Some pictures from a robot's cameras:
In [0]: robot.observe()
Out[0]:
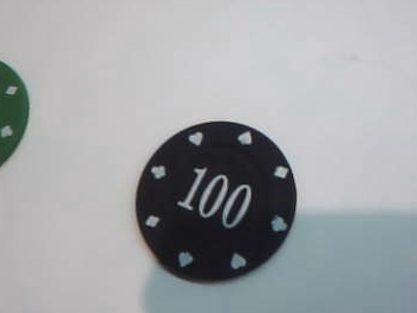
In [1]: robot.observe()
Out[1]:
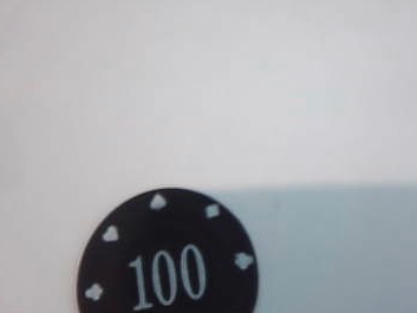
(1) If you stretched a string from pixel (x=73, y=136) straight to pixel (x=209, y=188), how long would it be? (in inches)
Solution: approx. 1.4 inches
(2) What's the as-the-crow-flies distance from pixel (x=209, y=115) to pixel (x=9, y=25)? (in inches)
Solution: approx. 2.4 inches
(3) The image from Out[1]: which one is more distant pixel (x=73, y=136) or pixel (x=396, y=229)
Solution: pixel (x=73, y=136)
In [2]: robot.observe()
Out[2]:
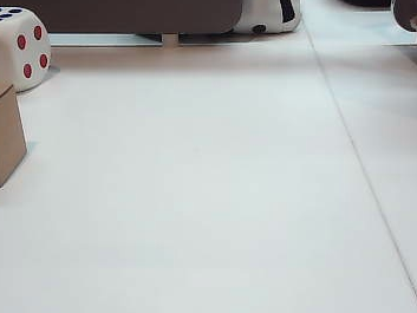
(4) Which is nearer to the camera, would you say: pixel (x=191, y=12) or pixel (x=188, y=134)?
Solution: pixel (x=188, y=134)
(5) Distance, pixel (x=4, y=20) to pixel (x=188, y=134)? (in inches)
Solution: approx. 9.9 inches
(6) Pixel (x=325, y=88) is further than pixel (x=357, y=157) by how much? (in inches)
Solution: approx. 5.7 inches
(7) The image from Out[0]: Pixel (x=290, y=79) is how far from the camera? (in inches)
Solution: approx. 5.3 inches
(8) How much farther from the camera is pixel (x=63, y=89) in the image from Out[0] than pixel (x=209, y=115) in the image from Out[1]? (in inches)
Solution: 1.1 inches
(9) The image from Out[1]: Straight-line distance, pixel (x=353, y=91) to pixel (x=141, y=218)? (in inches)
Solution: approx. 2.1 inches
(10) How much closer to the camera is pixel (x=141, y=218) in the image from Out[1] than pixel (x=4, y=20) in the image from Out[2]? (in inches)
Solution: 18.8 inches
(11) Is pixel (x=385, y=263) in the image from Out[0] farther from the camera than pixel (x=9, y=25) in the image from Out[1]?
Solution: no
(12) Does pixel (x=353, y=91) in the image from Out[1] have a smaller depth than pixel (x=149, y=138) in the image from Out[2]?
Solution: yes
